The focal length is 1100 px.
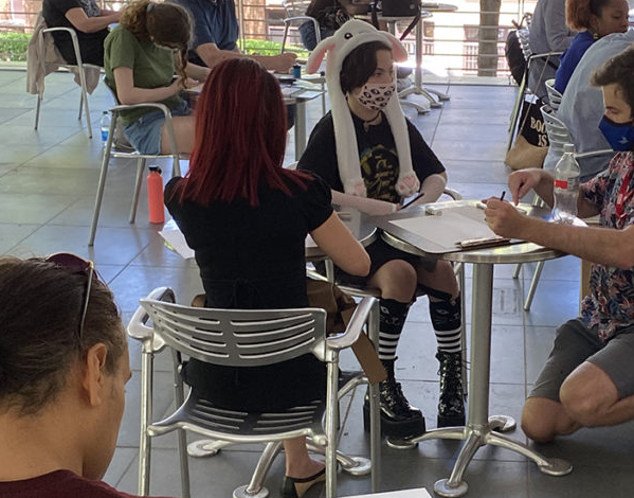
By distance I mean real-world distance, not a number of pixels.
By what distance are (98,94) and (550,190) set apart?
6.75 m

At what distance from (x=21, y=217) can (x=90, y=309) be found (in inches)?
184

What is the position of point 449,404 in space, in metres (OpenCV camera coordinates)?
(0.42, 0.49, 3.46)

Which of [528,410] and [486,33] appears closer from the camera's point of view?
[528,410]

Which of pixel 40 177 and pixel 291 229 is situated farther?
pixel 40 177

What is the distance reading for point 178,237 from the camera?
3.01 m

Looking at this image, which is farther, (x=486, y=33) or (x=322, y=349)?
(x=486, y=33)

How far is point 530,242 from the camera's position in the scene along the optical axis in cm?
294

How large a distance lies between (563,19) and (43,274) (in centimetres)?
529

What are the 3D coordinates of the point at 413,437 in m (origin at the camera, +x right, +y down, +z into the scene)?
(0.30, 0.58, 3.36)

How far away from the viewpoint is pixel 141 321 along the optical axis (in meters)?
2.66

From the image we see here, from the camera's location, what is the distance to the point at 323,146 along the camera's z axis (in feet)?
11.7

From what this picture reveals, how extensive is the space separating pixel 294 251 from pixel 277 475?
2.68 feet

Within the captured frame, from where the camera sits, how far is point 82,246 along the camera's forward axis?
5304mm

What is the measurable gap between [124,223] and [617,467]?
323 centimetres

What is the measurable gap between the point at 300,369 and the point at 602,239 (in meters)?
0.88

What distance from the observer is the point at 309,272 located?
3.11m

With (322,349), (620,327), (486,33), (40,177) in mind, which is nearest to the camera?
(322,349)

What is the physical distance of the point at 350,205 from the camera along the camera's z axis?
3.39 m

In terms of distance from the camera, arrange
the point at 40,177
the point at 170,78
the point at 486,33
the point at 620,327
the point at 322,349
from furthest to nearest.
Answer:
1. the point at 486,33
2. the point at 40,177
3. the point at 170,78
4. the point at 620,327
5. the point at 322,349

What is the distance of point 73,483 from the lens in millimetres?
1167

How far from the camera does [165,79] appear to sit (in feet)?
18.0

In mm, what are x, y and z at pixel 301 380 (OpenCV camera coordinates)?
(-39, 322, 2675)
